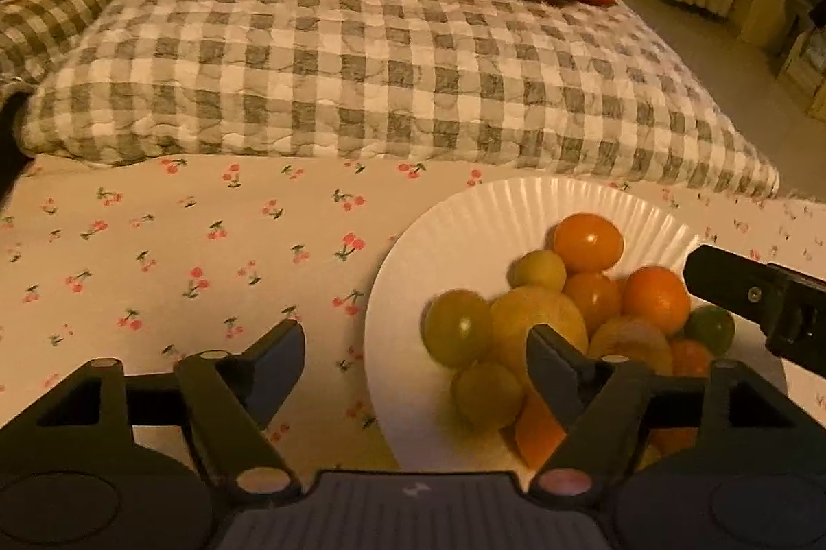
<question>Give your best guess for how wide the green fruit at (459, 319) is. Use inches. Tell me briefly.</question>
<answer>The green fruit at (459, 319) measures 1.1 in across.</answer>
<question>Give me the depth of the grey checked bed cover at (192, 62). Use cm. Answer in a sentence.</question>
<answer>The grey checked bed cover at (192, 62) has a depth from the camera of 28.1 cm.</answer>
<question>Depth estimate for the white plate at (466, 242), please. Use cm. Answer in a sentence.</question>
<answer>Measured from the camera, the white plate at (466, 242) is 24.7 cm away.</answer>
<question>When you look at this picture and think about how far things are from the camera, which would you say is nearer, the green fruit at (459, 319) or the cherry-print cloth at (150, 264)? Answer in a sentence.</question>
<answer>Looking at the green fruit at (459, 319) and the cherry-print cloth at (150, 264), what sits nearer the lens is the green fruit.</answer>
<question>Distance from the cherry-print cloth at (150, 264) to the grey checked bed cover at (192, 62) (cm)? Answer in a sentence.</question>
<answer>The estimated distance from the cherry-print cloth at (150, 264) to the grey checked bed cover at (192, 62) is 12.4 cm.</answer>
